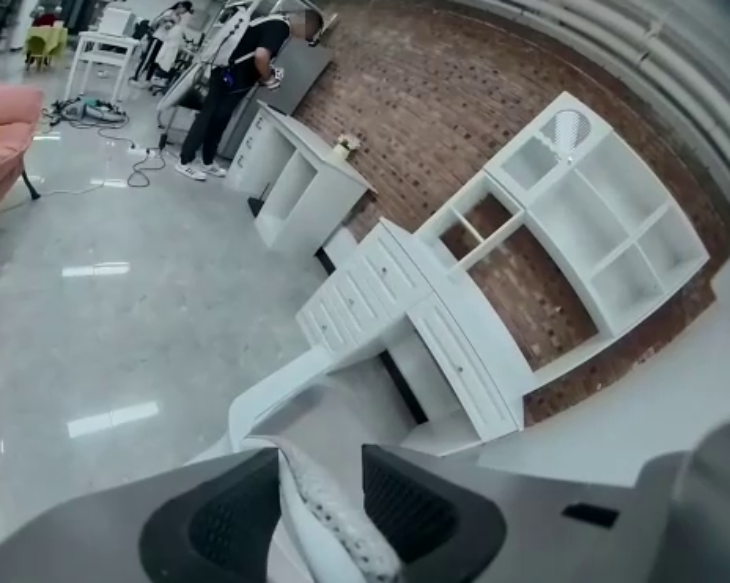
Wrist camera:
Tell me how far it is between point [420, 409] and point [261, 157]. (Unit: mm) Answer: 2312
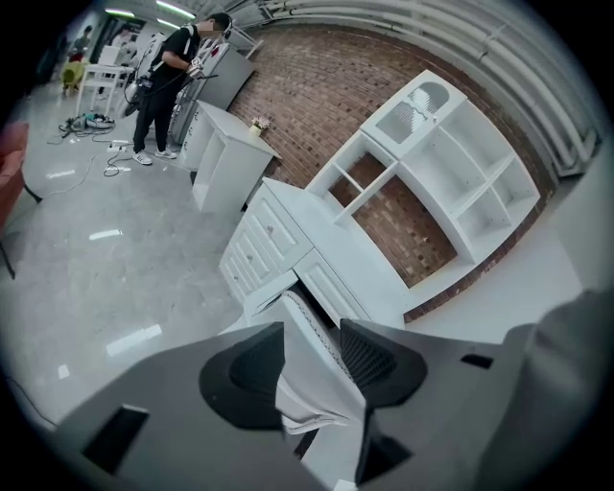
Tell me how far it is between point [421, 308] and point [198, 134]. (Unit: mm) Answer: 2674
